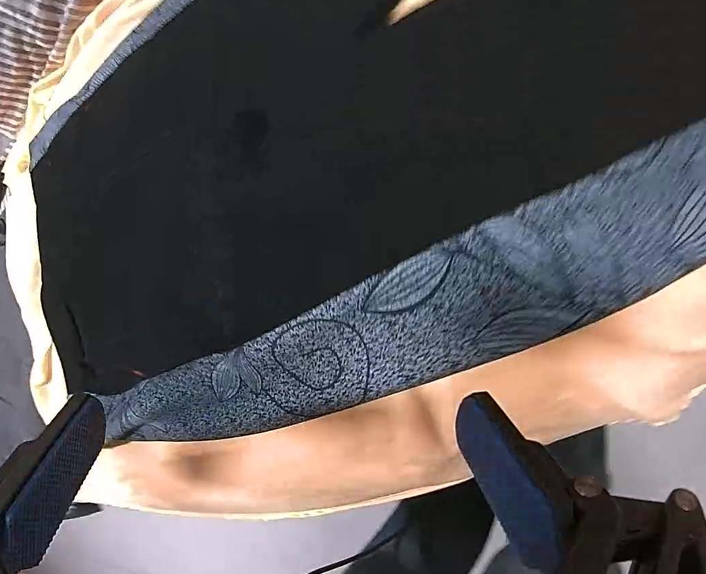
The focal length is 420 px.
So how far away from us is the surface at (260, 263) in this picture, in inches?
~9.3 in
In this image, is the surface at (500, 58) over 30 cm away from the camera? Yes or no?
No
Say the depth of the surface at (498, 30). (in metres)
~0.177 m
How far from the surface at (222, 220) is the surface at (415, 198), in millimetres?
~121 mm
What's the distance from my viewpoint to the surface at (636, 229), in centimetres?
~15.9 cm
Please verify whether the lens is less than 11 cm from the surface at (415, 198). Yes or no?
No
